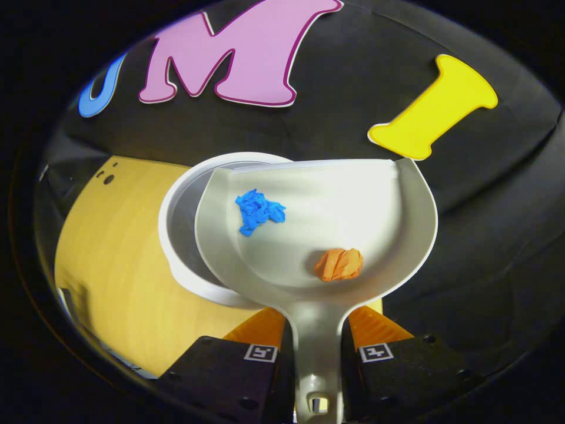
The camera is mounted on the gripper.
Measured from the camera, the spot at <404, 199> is 144 mm away.
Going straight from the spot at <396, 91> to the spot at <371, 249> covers 257 mm.
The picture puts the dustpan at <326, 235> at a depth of 156 mm.
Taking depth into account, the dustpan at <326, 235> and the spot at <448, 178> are 354 mm apart.
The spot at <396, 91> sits 183 mm from the camera.
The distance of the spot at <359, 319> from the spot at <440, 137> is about 332 mm.
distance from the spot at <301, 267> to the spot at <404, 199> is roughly 115 mm
